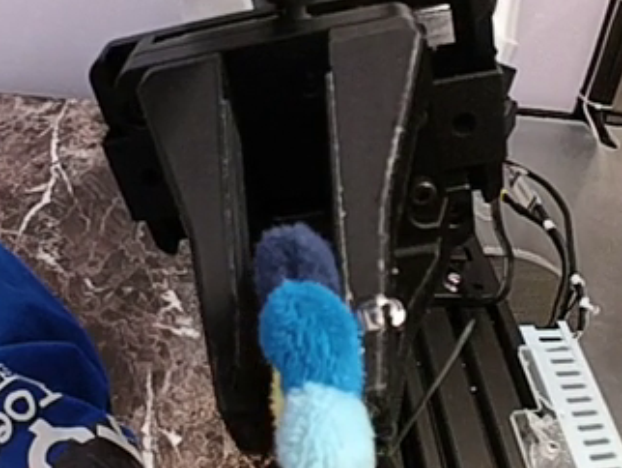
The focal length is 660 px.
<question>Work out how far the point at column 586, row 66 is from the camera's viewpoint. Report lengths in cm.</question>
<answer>I'd say 68.2 cm.</answer>
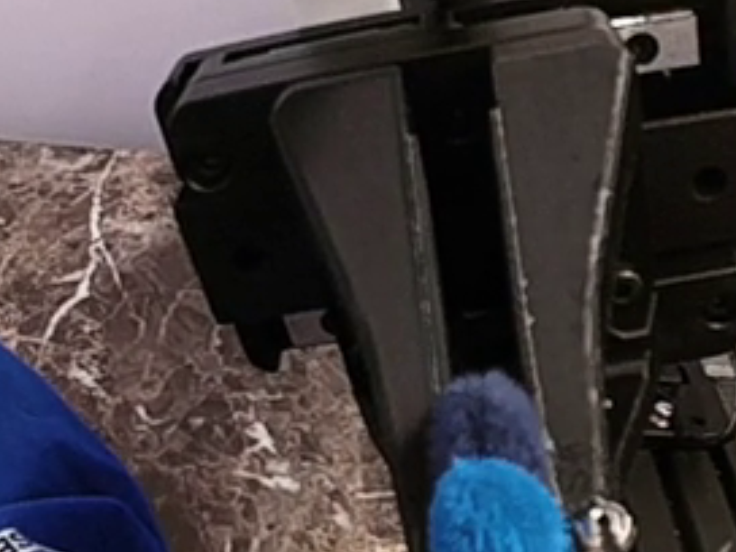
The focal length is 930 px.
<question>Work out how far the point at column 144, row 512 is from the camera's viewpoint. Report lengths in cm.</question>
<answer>I'd say 35.0 cm.</answer>
